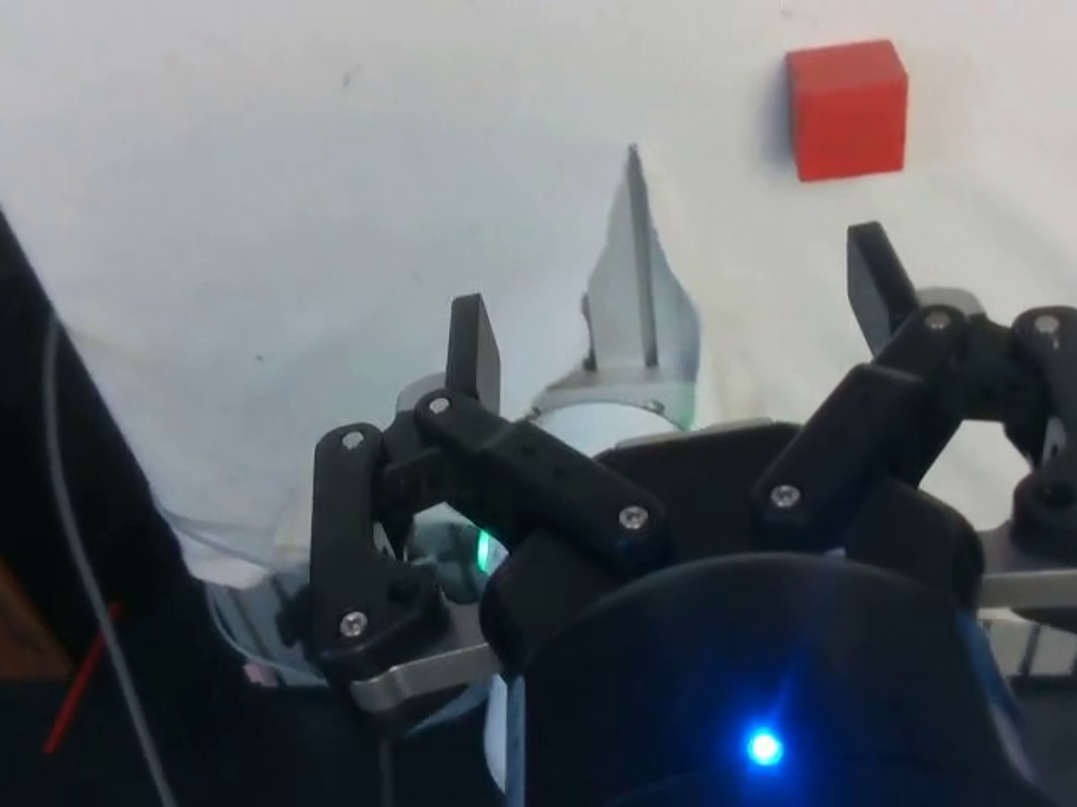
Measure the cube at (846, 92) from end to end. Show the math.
Physical span ≈ 6.7 cm
Endpoints: (841, 43), (856, 177)
Span in pixels = √((856 - 841)² + (177 - 43)²) = 135 px
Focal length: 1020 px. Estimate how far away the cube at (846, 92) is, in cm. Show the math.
Distance = focal length × physical span / span in pixels = 1020 × 6.7 / 135 = 50.6 cm
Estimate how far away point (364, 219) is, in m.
0.60
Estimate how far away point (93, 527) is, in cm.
111.8
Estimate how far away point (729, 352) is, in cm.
63.7
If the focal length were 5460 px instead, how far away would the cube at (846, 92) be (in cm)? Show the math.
Distance = focal length × physical span / span in pixels = 5460 × 6.7 / 135 = 271.0 cm
